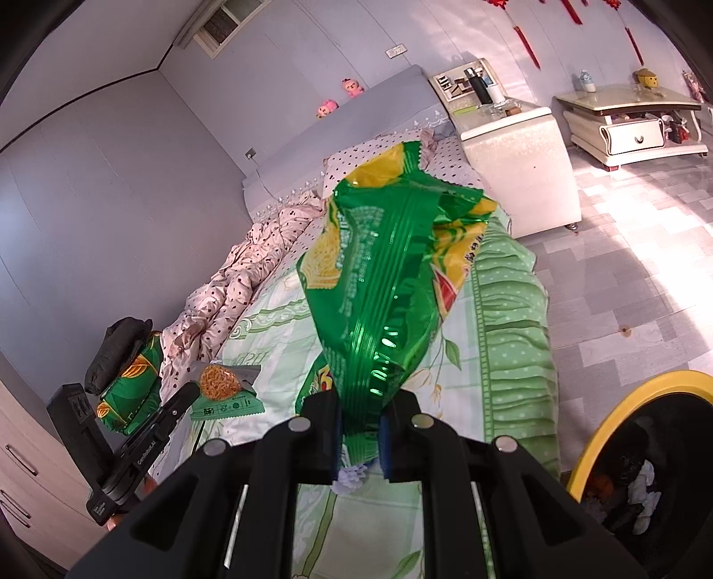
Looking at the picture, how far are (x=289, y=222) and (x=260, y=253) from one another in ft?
0.975

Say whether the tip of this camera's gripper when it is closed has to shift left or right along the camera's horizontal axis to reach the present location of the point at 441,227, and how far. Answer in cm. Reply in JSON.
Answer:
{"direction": "right", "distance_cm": 2.7}

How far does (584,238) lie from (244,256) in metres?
2.089

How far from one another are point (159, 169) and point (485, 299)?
8.508 ft

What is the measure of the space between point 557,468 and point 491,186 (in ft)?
3.640

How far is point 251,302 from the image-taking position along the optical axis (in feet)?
4.475

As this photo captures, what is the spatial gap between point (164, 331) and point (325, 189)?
52.07 inches

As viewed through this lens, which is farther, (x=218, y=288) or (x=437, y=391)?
(x=218, y=288)

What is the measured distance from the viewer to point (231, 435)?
1.922ft

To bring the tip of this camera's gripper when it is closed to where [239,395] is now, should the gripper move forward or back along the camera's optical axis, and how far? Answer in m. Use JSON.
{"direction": "forward", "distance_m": 0.124}

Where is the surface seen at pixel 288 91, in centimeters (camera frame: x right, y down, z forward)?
(-59.8, -185.9, 181.1)

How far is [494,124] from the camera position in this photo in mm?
852

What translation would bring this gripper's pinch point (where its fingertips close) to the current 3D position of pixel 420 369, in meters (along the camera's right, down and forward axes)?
(0.101, 0.067, 0.291)

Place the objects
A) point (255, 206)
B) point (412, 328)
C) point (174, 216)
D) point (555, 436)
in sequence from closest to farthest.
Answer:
point (412, 328), point (555, 436), point (174, 216), point (255, 206)

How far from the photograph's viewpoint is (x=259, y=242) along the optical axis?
184.7 cm

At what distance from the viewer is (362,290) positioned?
3.15 inches

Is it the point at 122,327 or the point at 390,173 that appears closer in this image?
the point at 390,173

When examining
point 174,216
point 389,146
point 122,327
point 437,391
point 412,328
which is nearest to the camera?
point 412,328

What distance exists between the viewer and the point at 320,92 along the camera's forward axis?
178.6cm

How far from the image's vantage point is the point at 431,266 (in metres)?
0.085

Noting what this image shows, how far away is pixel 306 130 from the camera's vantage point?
1.964m

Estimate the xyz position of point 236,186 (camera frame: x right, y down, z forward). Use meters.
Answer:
(-1.224, -1.203, 2.434)

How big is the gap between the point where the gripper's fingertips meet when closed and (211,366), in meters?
0.192

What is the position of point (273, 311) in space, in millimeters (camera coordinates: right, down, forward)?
(-294, 29, 943)

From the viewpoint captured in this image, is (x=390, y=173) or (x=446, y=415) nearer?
(x=390, y=173)

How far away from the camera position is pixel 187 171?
1.963m

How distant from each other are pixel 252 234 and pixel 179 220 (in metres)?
0.695
